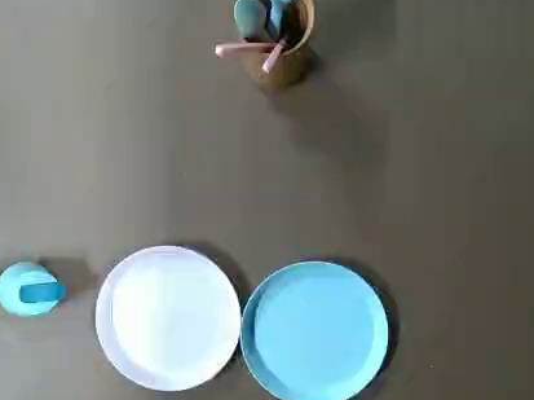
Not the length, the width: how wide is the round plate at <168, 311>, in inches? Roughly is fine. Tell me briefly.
The round plate at <168, 311> is roughly 7 in across.
